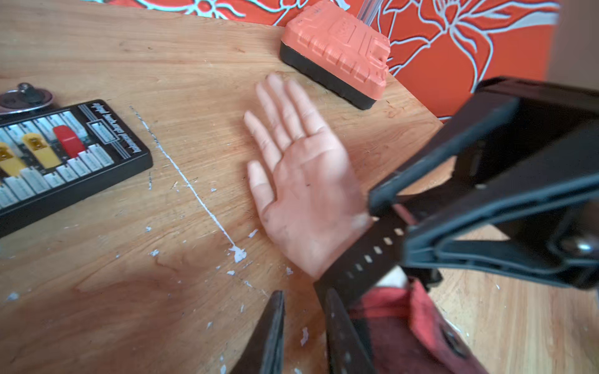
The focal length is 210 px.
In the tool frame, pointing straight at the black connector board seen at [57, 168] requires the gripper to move up.
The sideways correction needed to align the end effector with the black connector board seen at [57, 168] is 0.162 m left.
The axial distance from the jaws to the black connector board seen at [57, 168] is 0.064 m.
